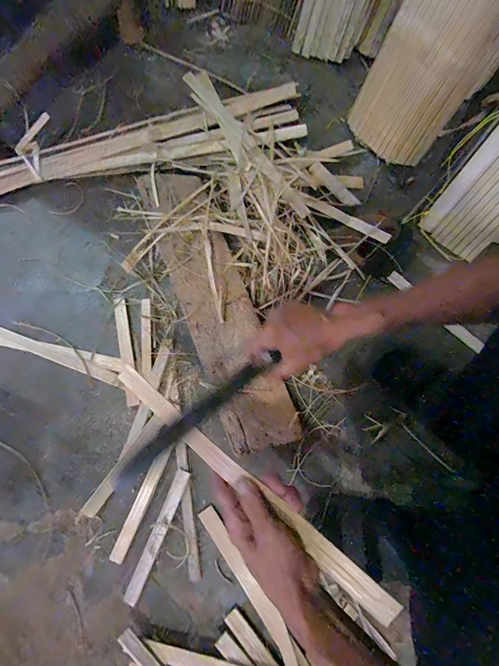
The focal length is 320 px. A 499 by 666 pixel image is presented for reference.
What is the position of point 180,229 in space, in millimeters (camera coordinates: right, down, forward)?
(-122, -186, 577)

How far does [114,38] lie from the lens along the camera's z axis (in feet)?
2.308

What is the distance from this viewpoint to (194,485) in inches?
20.68

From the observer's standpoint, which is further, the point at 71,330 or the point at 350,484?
the point at 71,330

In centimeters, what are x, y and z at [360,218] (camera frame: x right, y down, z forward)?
(21.1, -21.5, 59.9)

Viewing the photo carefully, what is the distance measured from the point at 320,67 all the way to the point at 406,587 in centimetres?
102.1

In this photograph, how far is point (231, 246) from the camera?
58.0 cm

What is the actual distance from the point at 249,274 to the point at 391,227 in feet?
0.927

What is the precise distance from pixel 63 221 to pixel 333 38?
2.283 ft

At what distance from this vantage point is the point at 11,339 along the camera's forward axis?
1.988 feet

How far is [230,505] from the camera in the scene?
339mm

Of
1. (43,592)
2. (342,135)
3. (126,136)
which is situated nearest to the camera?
(43,592)

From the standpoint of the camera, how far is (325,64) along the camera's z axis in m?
0.730

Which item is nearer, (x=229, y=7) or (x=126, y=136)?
(x=126, y=136)

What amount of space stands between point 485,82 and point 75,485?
101.1 cm

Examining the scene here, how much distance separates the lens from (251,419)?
1.685 feet

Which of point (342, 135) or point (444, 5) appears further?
point (342, 135)

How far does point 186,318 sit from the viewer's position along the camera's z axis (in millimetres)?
554

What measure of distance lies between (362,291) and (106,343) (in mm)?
486

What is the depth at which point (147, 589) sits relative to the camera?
19.58 inches

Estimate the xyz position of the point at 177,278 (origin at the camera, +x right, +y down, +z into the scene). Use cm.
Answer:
(-12.5, -9.6, 56.6)

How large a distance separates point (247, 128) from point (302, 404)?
1.700 feet

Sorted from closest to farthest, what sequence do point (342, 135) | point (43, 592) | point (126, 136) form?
point (43, 592) < point (126, 136) < point (342, 135)
